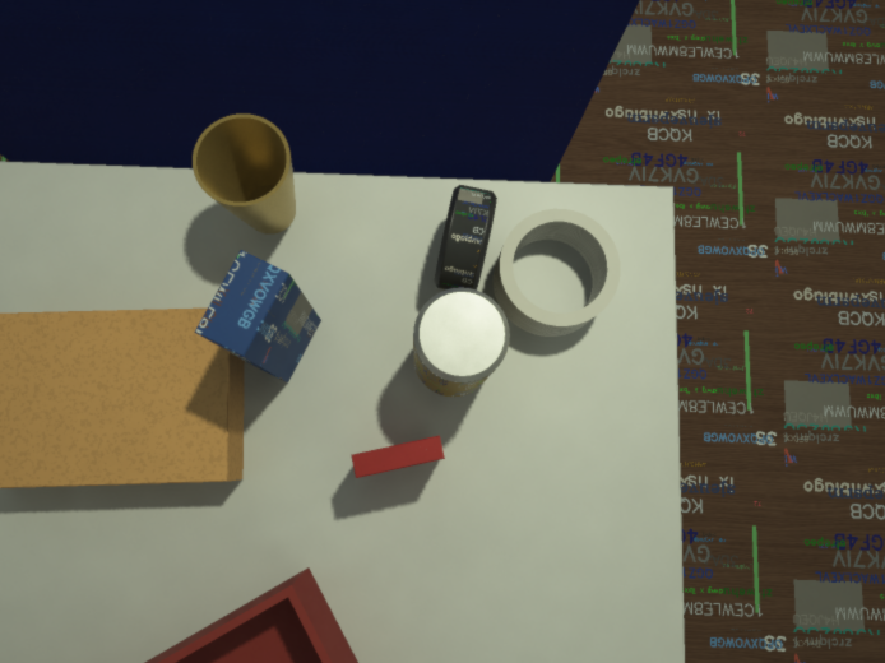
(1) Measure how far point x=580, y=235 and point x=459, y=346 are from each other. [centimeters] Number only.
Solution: 18
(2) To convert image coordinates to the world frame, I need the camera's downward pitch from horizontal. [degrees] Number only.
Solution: 80
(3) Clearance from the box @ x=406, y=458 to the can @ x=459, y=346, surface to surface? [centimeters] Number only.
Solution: 4
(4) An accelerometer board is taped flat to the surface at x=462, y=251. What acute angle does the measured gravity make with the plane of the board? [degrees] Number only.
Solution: 60
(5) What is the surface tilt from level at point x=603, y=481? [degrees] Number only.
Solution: 0
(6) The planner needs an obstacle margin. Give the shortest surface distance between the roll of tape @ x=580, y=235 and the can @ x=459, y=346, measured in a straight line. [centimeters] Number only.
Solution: 3
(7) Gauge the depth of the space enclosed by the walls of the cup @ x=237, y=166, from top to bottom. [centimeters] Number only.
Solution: 10
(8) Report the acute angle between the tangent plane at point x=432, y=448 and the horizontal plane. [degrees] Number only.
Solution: 0
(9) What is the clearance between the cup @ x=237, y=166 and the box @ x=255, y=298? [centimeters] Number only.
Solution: 5
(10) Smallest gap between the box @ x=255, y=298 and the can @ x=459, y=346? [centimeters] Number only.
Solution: 8
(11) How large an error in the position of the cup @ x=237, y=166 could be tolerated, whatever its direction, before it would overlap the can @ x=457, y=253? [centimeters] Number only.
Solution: 12
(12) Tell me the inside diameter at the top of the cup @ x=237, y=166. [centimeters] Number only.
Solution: 7
